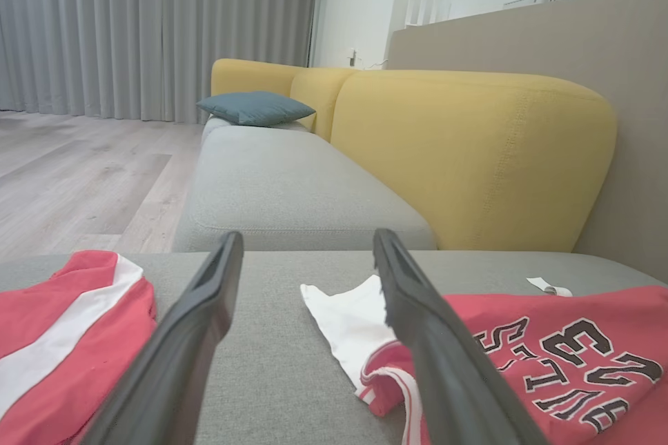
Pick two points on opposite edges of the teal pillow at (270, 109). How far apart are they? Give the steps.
True span ≈ 61.3 cm
Edges: (201, 109), (313, 109)
Span in the image = 313 − 201 = 112 px
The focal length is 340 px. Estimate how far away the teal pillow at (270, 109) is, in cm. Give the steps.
Distance = focal length × true span / span in the image = 340 × 61.3 / 112 = 186.1 cm
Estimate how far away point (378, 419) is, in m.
0.254
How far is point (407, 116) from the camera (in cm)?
98.7
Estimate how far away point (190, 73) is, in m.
3.405
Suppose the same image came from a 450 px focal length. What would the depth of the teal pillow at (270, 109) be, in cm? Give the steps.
Distance = focal length × true span / span in the image = 450 × 61.3 / 112 = 246.3 cm
